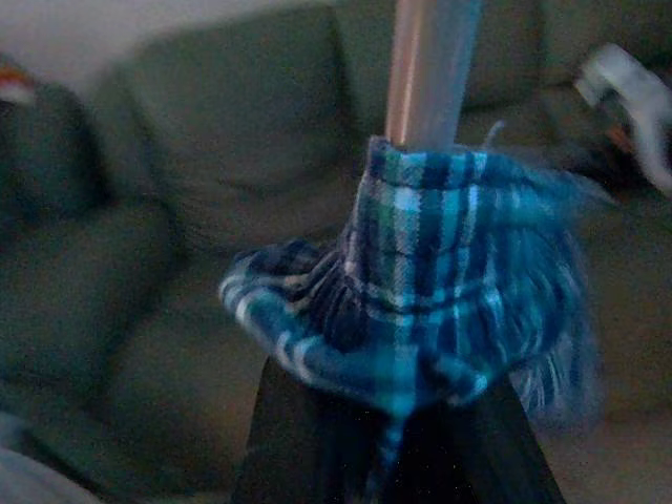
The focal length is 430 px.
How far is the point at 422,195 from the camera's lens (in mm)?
61

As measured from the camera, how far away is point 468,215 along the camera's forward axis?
0.213ft

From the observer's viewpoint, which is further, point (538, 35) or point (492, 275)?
point (538, 35)

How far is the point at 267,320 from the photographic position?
6.8 centimetres

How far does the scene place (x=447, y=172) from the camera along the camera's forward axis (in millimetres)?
61

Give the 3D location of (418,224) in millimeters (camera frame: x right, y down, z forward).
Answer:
(12, -4, 61)

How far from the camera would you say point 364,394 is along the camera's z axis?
6.2cm

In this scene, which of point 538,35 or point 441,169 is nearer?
point 441,169

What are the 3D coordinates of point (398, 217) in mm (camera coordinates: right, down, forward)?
(9, -5, 61)

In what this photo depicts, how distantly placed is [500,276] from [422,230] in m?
0.020

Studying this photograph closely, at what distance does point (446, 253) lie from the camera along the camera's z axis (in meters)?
0.064

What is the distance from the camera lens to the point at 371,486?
6.6 centimetres

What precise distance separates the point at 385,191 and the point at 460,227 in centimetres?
1.3

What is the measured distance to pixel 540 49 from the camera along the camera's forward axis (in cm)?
91.7

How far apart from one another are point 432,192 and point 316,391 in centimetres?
3.3

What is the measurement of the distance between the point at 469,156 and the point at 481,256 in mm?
17

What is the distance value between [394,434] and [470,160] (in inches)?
1.67

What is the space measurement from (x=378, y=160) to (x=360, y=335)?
0.026 m

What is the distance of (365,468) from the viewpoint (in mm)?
63

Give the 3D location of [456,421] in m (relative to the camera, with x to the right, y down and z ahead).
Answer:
(0.017, 0.024, 0.059)
